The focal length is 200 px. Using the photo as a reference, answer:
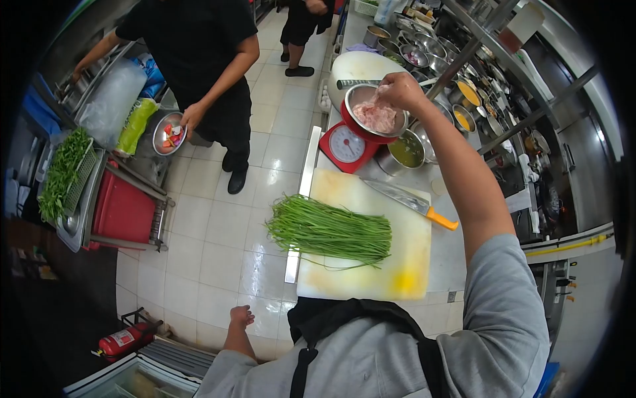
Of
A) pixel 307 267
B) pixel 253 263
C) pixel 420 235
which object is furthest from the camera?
pixel 253 263

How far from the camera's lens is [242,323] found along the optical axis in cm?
53.1

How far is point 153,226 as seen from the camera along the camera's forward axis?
117.4cm

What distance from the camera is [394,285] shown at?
0.506 m

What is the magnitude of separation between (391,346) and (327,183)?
0.420 m

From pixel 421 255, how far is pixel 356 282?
8.63 inches

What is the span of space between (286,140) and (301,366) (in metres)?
1.519

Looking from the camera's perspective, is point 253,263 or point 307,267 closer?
point 307,267

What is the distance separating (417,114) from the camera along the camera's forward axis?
31.6 cm

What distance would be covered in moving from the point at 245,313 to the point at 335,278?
0.344 m

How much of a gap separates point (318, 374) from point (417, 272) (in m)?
0.449

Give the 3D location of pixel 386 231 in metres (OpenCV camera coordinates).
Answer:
(0.173, 0.062, 0.497)

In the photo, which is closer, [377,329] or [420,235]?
[377,329]

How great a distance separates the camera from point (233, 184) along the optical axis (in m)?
1.304

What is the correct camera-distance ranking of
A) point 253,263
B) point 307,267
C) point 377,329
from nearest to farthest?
point 377,329 < point 307,267 < point 253,263

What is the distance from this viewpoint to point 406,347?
0.689 feet

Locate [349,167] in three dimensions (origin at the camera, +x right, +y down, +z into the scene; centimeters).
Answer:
(8.8, -11.2, 57.3)

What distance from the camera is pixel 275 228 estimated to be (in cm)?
50.8

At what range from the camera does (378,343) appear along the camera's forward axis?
24.7 centimetres

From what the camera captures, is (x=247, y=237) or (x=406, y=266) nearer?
(x=406, y=266)

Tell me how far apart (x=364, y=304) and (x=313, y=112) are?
1.595 meters

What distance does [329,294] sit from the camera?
48.2 centimetres

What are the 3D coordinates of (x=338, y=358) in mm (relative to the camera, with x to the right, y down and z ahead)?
(27, 203, 217)
